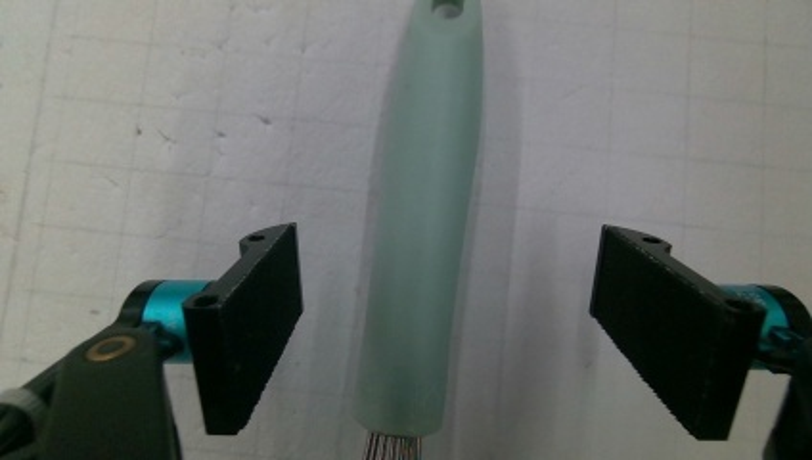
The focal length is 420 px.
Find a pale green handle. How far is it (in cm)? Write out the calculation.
Position in the image: (429, 140)
Edge pixels: (377, 212), (465, 221)
Apparent size = √((465 - 377)² + (221 - 212)²) = 88 px
True size ≈ 2.2 cm
Depth = focal length × true size / apparent size = 420 × 2.2 / 88 = 10.5 cm
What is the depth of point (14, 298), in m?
0.121
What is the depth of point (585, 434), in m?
0.119
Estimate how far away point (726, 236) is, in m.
0.124
